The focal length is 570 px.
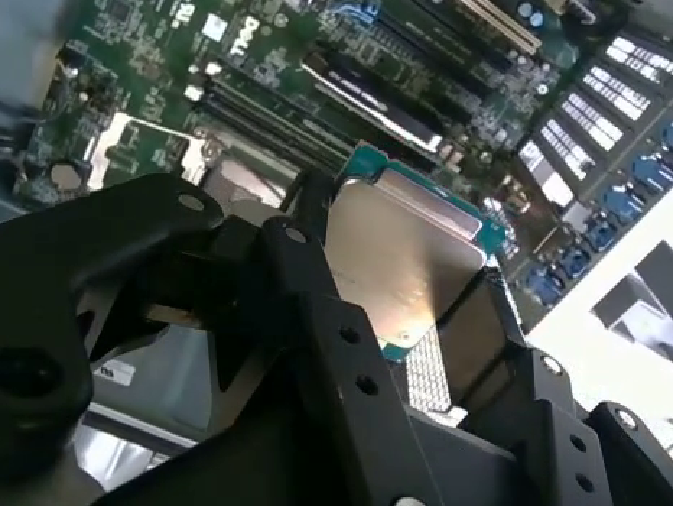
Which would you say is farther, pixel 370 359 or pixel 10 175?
pixel 10 175

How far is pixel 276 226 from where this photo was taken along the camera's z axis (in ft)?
0.374

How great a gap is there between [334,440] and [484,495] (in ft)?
0.083

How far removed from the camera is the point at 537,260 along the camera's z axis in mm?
315

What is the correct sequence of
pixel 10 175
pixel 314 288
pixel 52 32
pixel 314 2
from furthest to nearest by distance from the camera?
pixel 10 175, pixel 52 32, pixel 314 2, pixel 314 288

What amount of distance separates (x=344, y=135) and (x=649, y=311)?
31.2 centimetres

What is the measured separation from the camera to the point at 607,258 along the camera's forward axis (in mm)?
268

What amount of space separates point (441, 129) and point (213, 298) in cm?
31.1

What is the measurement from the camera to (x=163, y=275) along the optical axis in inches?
4.12

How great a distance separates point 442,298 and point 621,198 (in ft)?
0.594

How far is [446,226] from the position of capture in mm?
140

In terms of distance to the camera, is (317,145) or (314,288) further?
(317,145)

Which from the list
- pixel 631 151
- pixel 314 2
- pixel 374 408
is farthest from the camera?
pixel 314 2

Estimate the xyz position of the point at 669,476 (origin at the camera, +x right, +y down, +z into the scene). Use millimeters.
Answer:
(58, 39, 95)

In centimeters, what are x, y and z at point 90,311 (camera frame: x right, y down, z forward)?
(-3.6, 0.9, 8.7)

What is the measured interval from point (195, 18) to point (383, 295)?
0.933 feet

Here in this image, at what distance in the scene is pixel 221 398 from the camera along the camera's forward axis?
9.8 cm

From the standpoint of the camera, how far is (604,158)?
298 mm

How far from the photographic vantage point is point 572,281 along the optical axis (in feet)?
0.928

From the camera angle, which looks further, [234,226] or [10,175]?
[10,175]

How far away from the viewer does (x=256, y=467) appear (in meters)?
0.070

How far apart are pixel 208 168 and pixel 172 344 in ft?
0.417

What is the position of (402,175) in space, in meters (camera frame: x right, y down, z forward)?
(0.016, -0.018, 0.134)
